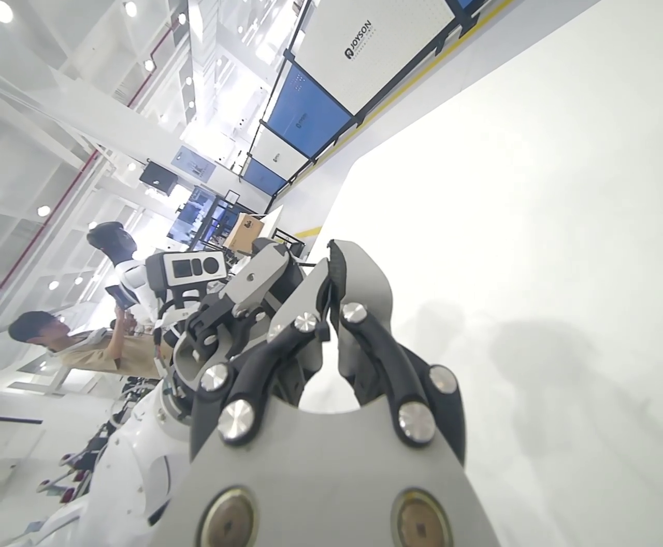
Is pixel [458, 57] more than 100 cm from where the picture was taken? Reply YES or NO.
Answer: YES
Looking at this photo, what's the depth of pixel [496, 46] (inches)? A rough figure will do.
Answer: The depth is 53 in.
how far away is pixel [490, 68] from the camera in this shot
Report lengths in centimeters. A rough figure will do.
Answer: Roughly 132 cm from the viewpoint.
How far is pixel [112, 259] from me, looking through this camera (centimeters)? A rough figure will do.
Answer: 145 cm or so.
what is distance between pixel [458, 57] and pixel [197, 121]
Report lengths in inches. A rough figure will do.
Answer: Somewhere around 206 in.
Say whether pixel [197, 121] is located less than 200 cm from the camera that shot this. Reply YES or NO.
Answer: NO
